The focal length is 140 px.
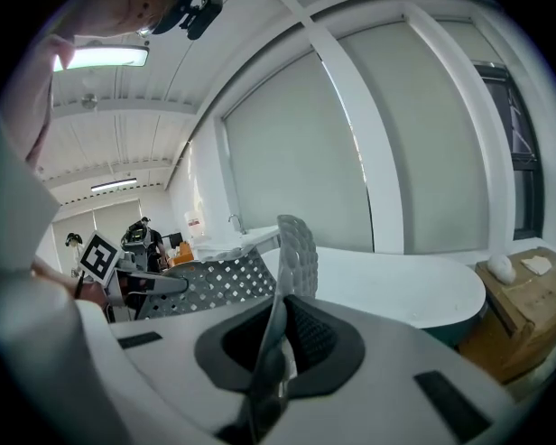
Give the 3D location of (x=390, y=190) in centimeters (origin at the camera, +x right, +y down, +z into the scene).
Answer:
(72.2, -21.7, 71.7)

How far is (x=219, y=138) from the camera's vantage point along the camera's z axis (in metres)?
1.69

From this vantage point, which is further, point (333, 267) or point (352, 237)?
point (352, 237)

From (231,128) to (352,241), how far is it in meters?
2.04

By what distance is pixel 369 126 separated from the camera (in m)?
0.70

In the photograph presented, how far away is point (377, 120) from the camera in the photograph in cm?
65.5

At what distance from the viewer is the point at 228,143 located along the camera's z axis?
1.74 meters

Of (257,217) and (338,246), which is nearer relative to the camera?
(338,246)

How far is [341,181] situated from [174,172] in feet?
12.97

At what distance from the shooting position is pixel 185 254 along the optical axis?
2.52m

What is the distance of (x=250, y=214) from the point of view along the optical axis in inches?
68.53

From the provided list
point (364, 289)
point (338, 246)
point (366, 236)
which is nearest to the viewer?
point (364, 289)

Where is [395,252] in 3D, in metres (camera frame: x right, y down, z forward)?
(0.810, 0.199, 0.745)

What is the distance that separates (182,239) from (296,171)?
4.25m

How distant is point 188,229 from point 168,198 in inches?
109.90

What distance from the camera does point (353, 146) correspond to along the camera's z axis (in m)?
0.90

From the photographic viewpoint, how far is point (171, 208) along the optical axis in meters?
3.88

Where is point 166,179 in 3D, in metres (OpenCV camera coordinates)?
(-3.383, -1.338, 3.414)

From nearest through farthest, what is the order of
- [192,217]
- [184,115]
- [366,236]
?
[366,236] < [184,115] < [192,217]

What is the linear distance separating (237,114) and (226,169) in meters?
0.77

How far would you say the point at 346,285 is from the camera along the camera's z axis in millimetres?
874

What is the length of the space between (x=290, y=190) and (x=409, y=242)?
1.14 m
